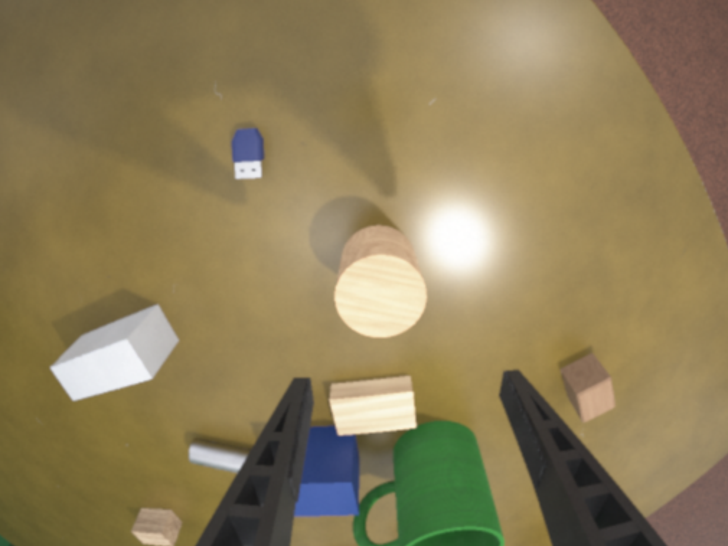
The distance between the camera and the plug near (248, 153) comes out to 197 millimeters.
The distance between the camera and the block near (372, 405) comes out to 250 millimeters.
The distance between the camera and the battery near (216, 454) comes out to 273 millimeters.
